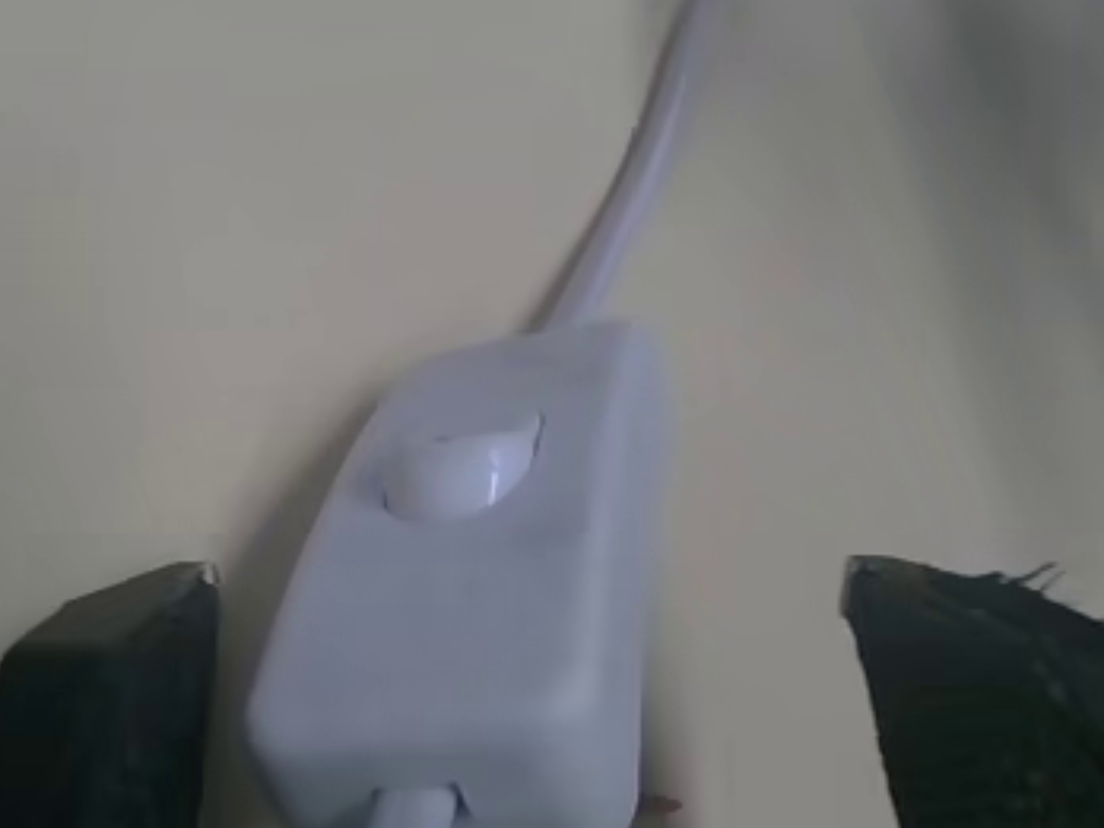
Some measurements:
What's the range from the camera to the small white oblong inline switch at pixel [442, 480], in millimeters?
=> about 96 millimeters
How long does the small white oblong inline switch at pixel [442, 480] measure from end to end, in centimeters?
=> about 1.2 centimeters
